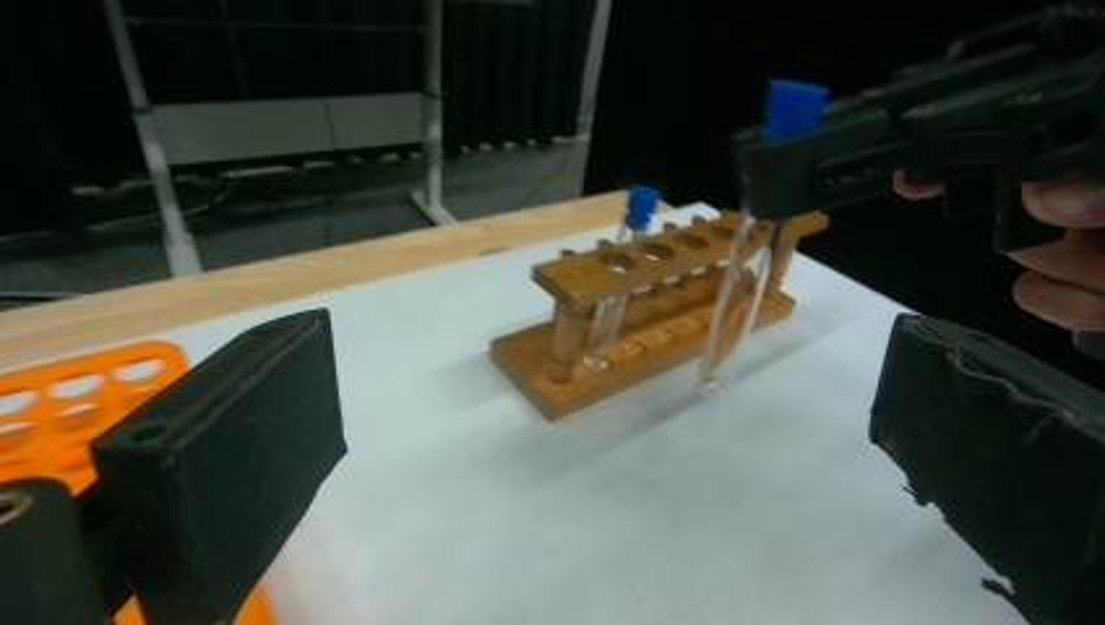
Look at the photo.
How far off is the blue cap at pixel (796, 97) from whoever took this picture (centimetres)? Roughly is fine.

The depth is 16cm.

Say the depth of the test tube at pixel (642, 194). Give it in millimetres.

About 294mm.

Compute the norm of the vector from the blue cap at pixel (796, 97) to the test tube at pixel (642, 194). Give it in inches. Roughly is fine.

~5in

